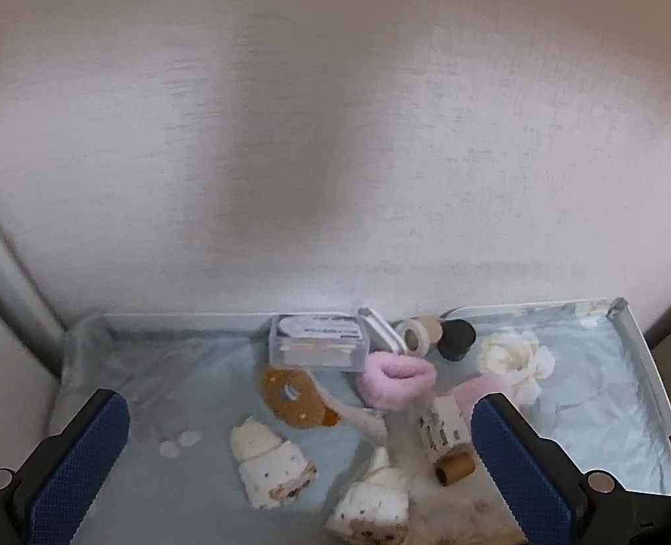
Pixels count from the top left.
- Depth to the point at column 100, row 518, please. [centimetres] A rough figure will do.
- 27 cm
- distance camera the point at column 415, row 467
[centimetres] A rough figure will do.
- 33 cm
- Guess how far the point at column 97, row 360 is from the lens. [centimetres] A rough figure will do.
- 34 cm
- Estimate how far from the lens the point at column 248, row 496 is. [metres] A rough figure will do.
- 0.31 m
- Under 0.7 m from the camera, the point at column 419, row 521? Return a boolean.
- true
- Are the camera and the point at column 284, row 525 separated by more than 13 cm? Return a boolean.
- true
